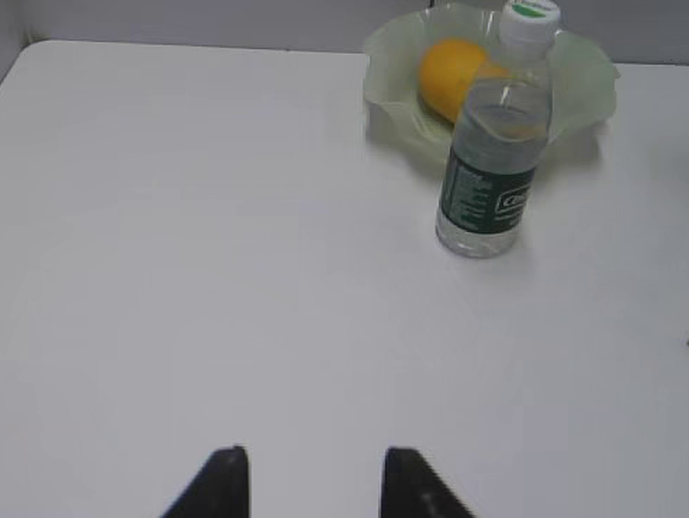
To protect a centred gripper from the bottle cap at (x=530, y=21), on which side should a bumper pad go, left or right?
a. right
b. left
a
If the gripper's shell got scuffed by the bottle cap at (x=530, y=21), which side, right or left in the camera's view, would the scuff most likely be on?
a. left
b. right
b
